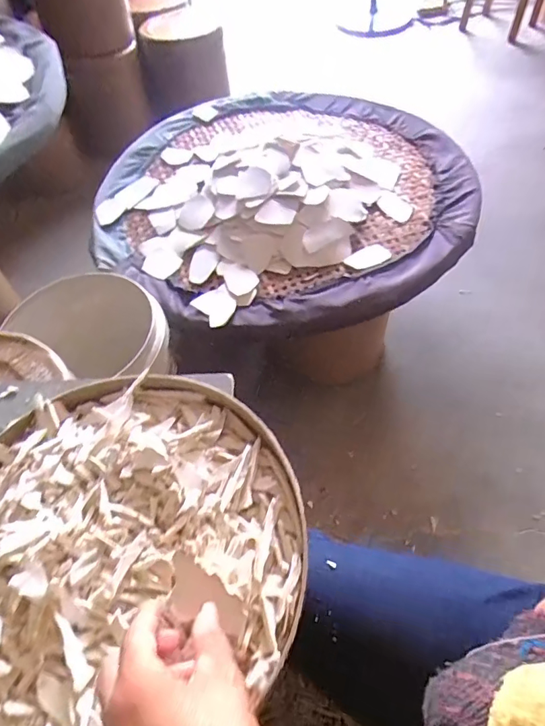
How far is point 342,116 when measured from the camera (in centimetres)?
110.5

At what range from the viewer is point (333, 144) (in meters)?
1.00

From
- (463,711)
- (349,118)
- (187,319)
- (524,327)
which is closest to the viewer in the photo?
(463,711)

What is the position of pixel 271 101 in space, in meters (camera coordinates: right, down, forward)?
(-0.003, -0.669, 1.176)

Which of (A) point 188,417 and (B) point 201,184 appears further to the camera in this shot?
(B) point 201,184

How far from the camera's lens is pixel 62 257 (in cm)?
137.8

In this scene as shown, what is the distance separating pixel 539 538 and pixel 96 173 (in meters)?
1.90

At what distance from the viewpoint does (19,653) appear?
12.32 inches

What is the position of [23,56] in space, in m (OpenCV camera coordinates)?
(-0.530, -0.655, 0.982)

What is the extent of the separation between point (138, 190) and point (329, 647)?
997 millimetres

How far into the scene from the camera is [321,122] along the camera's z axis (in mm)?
1126

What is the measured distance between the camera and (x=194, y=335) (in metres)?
0.87

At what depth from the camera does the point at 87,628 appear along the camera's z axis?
1.061ft

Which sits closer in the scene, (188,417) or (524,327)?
(188,417)

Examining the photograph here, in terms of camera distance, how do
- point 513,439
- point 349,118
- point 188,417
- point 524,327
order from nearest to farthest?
point 188,417
point 513,439
point 349,118
point 524,327

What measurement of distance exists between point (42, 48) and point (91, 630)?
116.7 centimetres

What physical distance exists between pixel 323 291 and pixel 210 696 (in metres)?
0.69

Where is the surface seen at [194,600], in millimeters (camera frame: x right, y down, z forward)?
(-55, 167, 324)

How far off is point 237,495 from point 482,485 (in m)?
0.75

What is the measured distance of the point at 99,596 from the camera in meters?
0.33

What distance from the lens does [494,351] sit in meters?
1.02

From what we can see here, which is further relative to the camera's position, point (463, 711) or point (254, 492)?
point (254, 492)

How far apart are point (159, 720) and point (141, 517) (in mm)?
164
